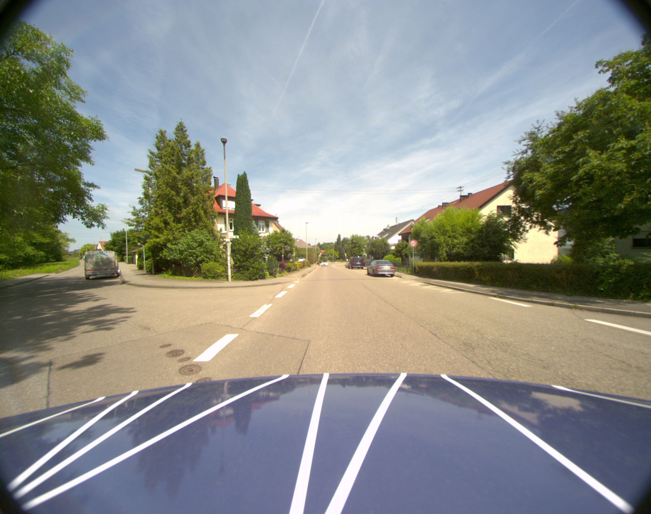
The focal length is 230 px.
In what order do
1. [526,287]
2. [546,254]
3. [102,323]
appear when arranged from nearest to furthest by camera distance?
[102,323], [526,287], [546,254]

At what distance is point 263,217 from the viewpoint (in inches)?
1341

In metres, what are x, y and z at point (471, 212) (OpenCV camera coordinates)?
(15.20, -4.90, 24.10)

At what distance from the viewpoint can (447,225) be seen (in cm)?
2311

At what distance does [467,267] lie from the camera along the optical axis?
1240 cm

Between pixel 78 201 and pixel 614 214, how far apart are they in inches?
811

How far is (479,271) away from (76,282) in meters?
26.6

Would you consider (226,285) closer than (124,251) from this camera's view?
Yes

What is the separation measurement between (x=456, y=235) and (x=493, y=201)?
8.73 m

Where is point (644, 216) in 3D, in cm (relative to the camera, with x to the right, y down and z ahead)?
(981, -133, 707)

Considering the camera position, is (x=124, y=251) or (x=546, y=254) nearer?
(x=546, y=254)

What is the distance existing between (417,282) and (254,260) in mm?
10961

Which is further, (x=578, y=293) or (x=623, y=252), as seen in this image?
(x=623, y=252)

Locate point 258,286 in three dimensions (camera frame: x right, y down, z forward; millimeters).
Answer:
(-4013, 1607, 13428)

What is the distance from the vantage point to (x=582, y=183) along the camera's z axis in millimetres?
8464

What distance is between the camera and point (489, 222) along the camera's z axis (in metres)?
23.1

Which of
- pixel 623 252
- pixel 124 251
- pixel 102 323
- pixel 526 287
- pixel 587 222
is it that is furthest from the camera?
pixel 124 251

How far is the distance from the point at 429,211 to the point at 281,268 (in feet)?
124

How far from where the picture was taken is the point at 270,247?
2284cm

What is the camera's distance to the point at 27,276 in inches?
876

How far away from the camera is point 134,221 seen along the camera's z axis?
16.3 meters

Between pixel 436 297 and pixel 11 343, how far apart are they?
12113 mm

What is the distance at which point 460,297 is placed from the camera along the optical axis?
372 inches
